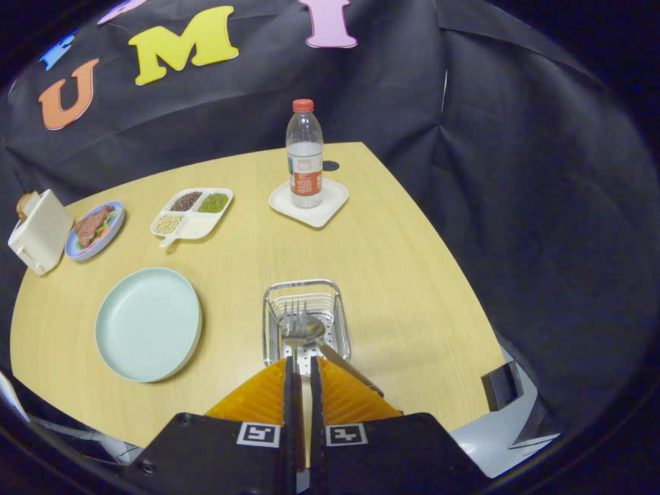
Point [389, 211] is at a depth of 47.6 cm.
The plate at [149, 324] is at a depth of 27.0 cm.
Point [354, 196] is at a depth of 51.2 cm.
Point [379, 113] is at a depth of 73.3 cm.
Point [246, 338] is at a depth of 27.9 cm.
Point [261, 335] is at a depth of 28.3 cm.
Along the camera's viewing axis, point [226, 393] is 21.9 cm out.
